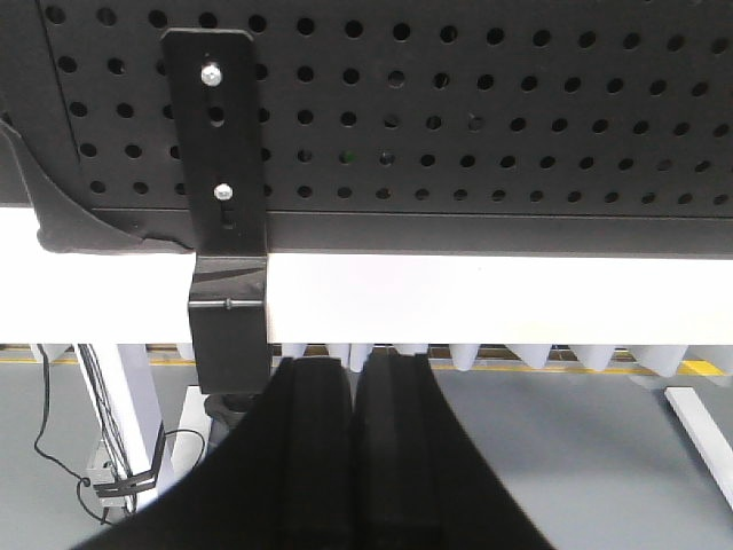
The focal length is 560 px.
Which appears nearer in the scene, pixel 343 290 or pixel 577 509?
pixel 343 290

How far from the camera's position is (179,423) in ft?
3.720

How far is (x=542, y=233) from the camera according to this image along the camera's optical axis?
25.3cm

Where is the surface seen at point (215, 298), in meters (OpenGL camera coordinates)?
(-0.056, -0.020, -0.230)

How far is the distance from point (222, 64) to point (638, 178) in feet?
0.569

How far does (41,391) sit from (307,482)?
132.0 cm

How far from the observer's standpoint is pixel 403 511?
0.069 m

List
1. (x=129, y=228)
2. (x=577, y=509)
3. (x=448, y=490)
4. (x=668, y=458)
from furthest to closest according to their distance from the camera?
(x=668, y=458) > (x=577, y=509) > (x=129, y=228) > (x=448, y=490)

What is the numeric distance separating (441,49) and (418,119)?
0.027 metres

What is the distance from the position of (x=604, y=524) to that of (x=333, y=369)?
116.2 cm

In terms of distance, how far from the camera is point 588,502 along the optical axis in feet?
3.549

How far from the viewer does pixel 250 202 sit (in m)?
0.231

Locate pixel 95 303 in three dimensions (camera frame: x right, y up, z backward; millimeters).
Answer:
(-107, -22, -236)

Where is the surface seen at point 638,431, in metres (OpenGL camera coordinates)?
(0.611, -0.390, -1.216)

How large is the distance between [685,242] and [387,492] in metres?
0.243

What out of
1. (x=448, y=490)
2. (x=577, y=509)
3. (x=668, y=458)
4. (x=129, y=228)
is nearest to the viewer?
(x=448, y=490)

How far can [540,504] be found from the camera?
1072mm

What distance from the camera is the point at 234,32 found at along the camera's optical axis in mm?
191

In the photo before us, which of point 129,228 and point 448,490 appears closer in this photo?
point 448,490

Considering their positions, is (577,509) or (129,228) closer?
(129,228)

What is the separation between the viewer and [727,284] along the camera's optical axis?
0.858 feet

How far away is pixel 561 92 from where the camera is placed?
0.213m

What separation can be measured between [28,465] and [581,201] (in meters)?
1.161
